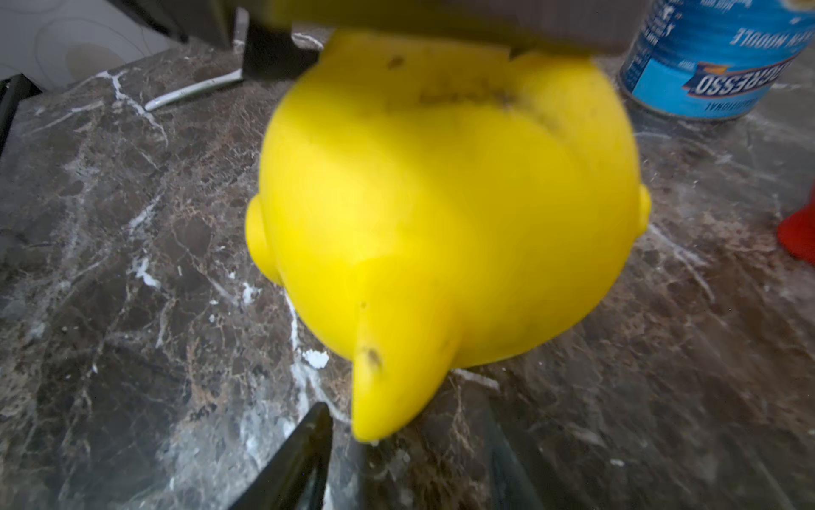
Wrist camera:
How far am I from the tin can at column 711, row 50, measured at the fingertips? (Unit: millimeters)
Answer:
243 mm
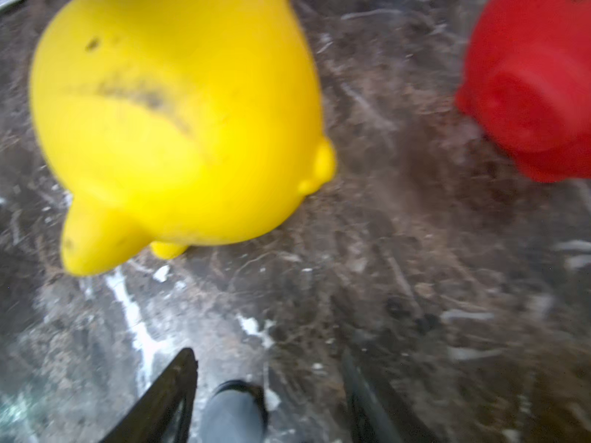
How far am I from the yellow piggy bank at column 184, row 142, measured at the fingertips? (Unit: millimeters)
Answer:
79 mm
